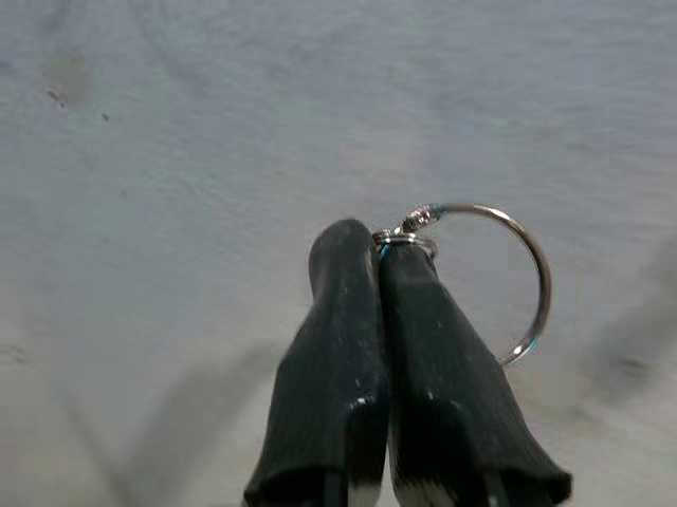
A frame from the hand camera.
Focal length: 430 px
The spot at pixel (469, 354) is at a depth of 0.06 meters.
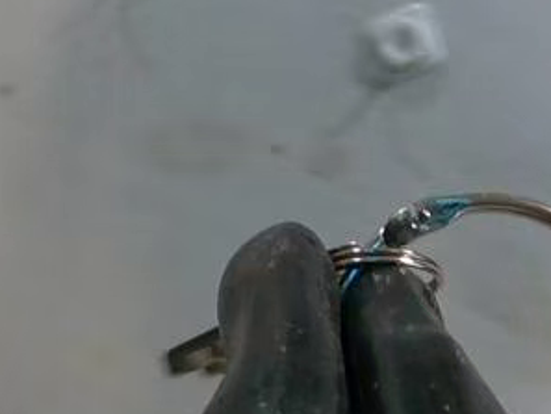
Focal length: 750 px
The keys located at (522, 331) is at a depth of 0.49 meters.
